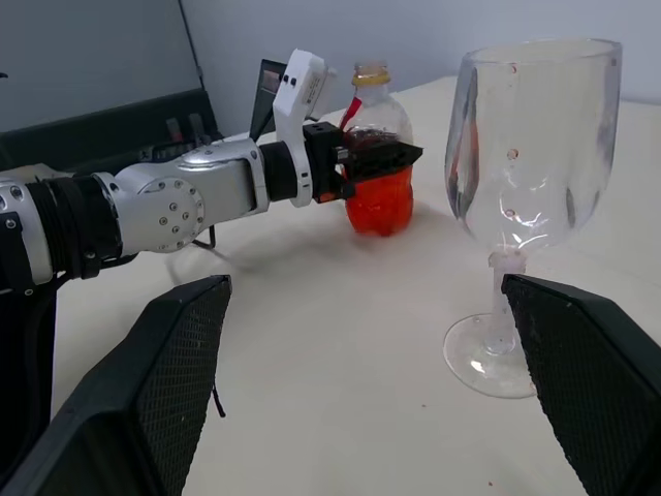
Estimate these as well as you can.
The real-world distance between the spot at column 285, row 135 and the spot at column 422, row 230 is approximately 16.3 cm.
From where the picture was taken, the spot at column 188, row 257 is about 41.7 cm away.
Along the camera's viewing axis, the spot at column 507, row 251 is 19.1 cm out.
distance from the spot at column 507, row 251 to the spot at column 388, row 128 is roughly 19.5 cm
The spot at column 463, row 100 has a depth from the camera of 16.8 cm.
The spot at column 559, row 406 sits 7.9 cm from the camera.
In the depth comparison of the spot at column 422, row 230 and the spot at column 285, row 135, the closer one is the spot at column 285, row 135.
Looking through the camera, the spot at column 388, row 128 is about 35.3 cm away.
